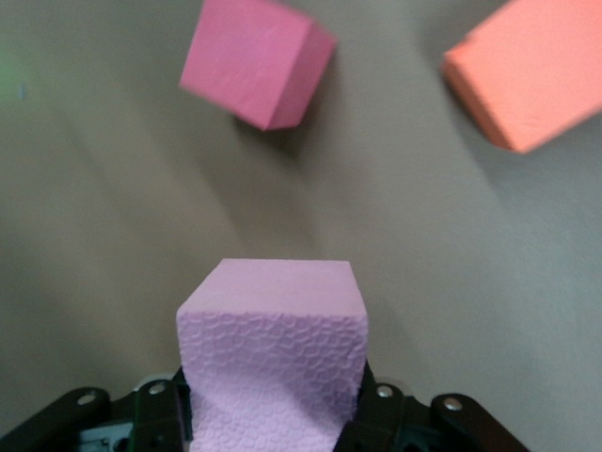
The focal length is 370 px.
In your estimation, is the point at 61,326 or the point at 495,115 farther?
the point at 61,326

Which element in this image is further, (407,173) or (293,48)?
(407,173)

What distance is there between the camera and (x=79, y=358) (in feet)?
1.32

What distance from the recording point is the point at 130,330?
0.36m

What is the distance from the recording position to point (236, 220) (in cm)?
29.2

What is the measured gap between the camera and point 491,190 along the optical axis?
232 mm

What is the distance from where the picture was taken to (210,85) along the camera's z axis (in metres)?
0.20

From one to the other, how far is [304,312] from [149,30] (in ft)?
0.85

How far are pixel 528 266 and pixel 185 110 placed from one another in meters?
0.27

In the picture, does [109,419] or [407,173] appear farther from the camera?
[407,173]

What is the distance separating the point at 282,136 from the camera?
26.2cm

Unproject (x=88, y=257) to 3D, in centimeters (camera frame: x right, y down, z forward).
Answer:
(-20.9, 2.7, 35.2)

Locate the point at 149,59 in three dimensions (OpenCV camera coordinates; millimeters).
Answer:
(-118, -129, 275)

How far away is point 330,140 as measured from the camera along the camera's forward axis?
25.3cm

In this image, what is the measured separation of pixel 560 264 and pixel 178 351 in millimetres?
326

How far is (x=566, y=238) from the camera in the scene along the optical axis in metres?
0.23

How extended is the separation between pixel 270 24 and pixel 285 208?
127 mm

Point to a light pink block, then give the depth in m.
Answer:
(273, 368), 0.116 m
